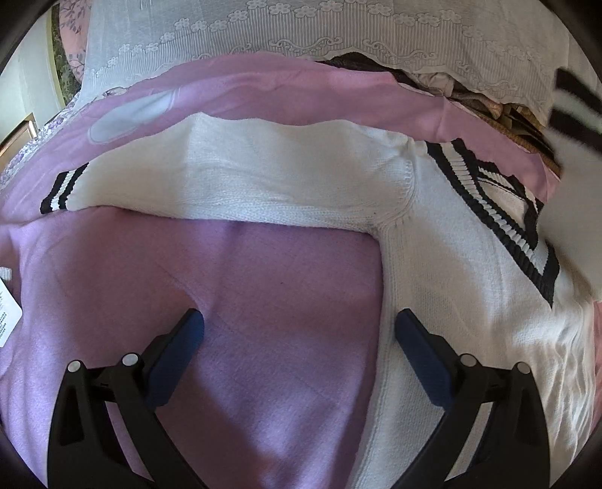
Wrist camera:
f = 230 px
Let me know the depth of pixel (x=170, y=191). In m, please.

0.13 m

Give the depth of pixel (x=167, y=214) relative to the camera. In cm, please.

13 cm

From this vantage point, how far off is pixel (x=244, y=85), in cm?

26 cm

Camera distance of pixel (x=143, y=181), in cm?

14 cm

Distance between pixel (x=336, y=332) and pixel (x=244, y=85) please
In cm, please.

32 cm

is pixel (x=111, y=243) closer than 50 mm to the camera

No

